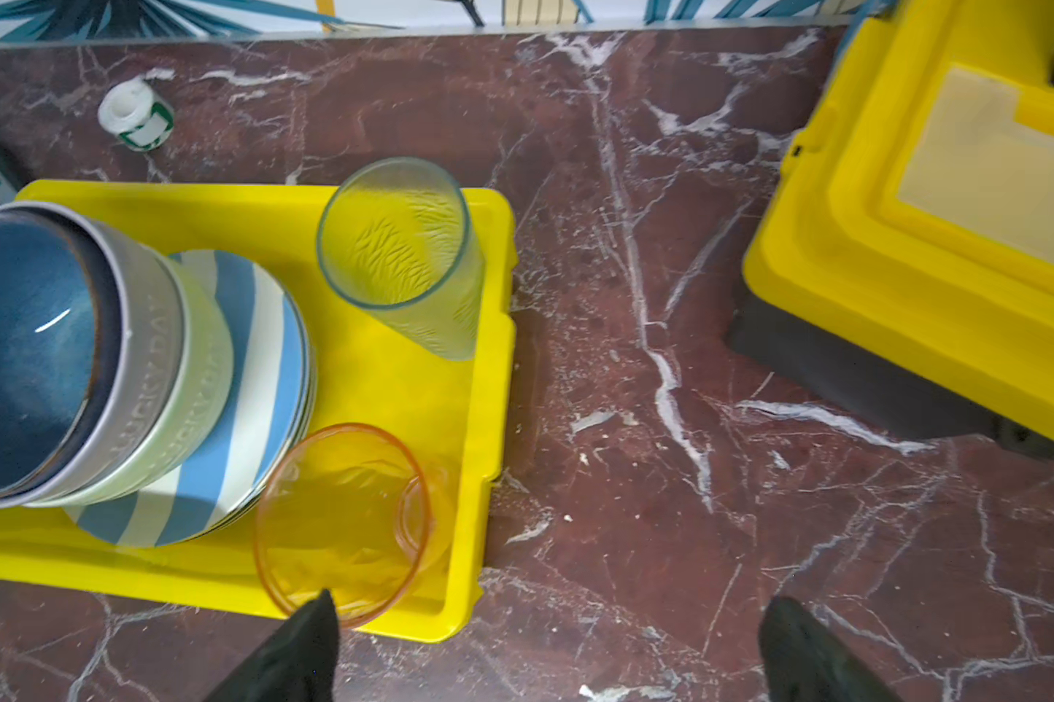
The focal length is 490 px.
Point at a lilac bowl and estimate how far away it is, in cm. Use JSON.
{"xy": [143, 359], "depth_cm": 26.1}
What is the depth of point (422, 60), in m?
0.476
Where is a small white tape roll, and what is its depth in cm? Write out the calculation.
Location: (133, 113)
Edge pixels: (115, 137), (158, 95)
Apparent span = √((158 − 115)² + (137 − 95)²) = 60 px
True span ≈ 5.3 cm
Distance from the camera = focal length × true span ÷ apparent span = 490 × 5.3 ÷ 60 = 43.3 cm
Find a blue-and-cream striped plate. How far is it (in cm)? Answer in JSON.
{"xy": [260, 380], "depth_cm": 35.5}
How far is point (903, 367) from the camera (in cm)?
22.7
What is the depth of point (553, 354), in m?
0.384
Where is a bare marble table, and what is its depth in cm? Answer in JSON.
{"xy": [691, 517], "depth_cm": 34.2}
